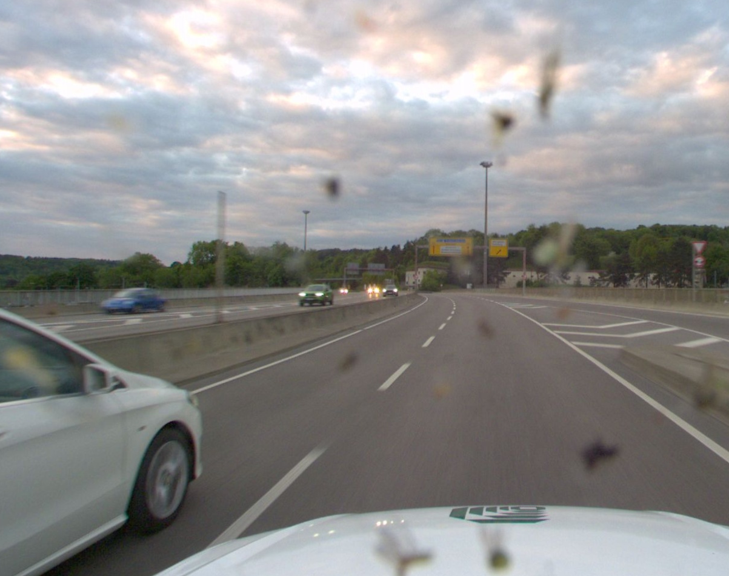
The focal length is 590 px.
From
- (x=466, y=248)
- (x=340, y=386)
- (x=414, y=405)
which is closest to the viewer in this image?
(x=414, y=405)

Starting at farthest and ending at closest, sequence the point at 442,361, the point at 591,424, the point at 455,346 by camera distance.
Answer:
the point at 455,346 → the point at 442,361 → the point at 591,424

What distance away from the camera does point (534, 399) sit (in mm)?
7614

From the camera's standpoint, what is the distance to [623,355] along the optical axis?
1066 centimetres

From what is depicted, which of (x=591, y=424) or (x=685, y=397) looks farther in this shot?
(x=685, y=397)

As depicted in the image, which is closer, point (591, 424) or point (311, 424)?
point (591, 424)

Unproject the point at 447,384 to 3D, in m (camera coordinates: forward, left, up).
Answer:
(9.09, -1.32, -1.48)

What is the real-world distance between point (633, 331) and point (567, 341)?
3.78m

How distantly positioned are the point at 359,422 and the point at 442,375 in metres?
3.47

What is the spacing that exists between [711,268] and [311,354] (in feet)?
76.9

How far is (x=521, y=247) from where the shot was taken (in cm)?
7579

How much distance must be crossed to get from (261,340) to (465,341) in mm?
5219

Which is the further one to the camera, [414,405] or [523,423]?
[414,405]

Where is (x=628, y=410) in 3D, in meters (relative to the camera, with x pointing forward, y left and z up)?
(6.56, -3.15, -1.45)

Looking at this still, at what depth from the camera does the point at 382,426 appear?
21.8ft

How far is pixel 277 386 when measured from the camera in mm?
9848

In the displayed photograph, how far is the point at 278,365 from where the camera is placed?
12.5 metres

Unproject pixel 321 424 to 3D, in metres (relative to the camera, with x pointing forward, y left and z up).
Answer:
(6.89, 0.43, -1.50)

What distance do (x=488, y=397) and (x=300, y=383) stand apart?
11.0ft

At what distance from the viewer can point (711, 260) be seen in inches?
1088

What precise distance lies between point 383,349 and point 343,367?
3.37m

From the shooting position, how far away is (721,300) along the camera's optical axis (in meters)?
30.3

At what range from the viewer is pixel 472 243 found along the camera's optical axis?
7627cm
